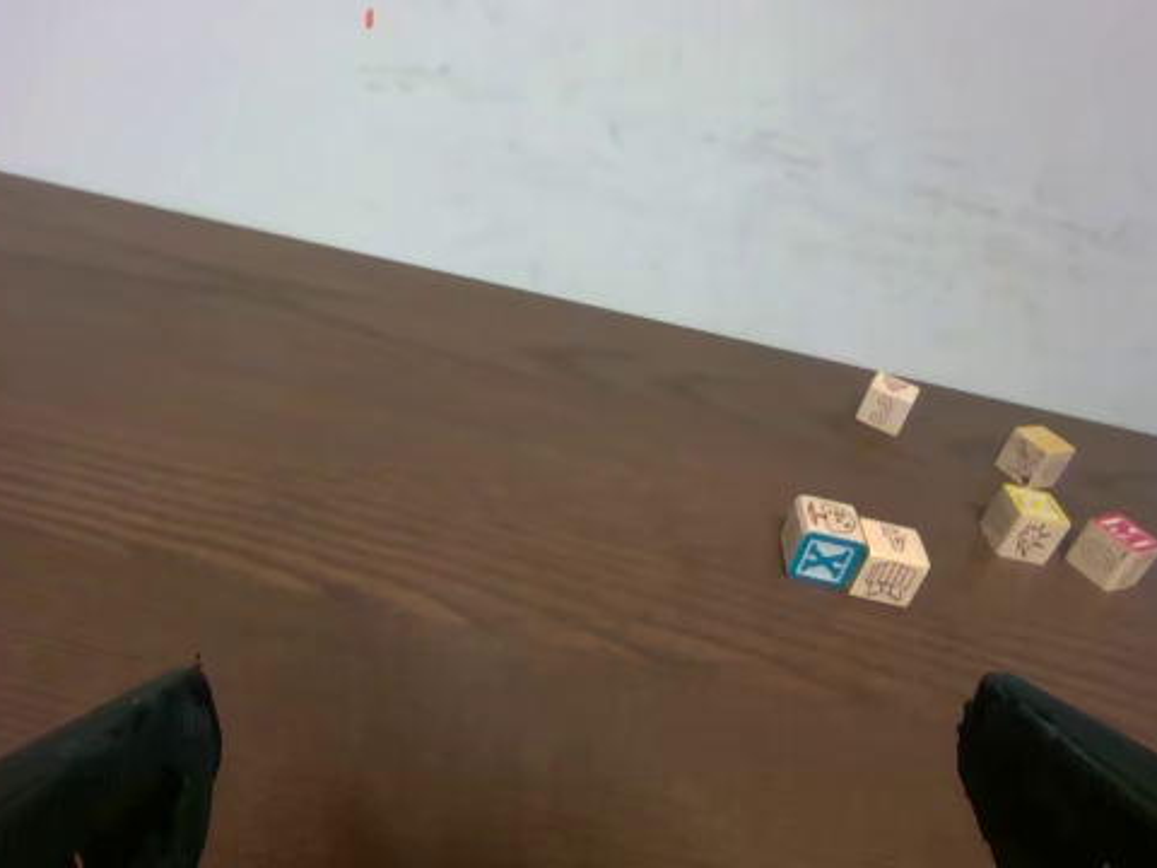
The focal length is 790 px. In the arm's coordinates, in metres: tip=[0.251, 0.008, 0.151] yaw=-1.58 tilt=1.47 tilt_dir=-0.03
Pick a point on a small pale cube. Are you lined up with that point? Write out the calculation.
Small pale cube: at (823, 538)
Going straight down, the gripper lands: below the picture
Error right in the picture ≈ 0.143 m
Error up in the picture ≈ 0.229 m
Picture right, in the arm's axes = (cos(yaw), sin(yaw)) = (cos(-1.58), sin(-1.58)) = (-0.009, -1.000)
Picture up, in the arm's axes = (-sin(yaw), cos(yaw)) = (1.000, -0.009)
Move = error right * picture right + error up * picture up = 0.143 * (-0.009, -1.000) + 0.229 * (1.000, -0.009) = (0.228, -0.145) m
Goal = tip + move = (0.251, 0.008) + (0.228, -0.145) = (0.479, -0.137) m
Length of the move = sqrt(0.228^2 + (-0.145)^2) = 0.270 m
Lined up (within 0.02 m)? 0.270 >= 0.02, so no
